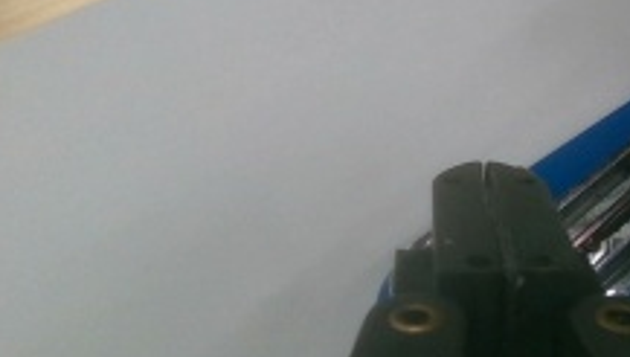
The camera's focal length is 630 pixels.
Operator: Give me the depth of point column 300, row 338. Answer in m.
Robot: around 0.138 meters
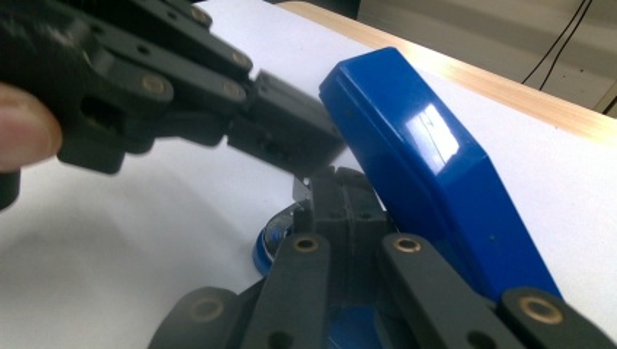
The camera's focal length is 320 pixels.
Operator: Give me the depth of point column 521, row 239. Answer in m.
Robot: around 0.073 meters
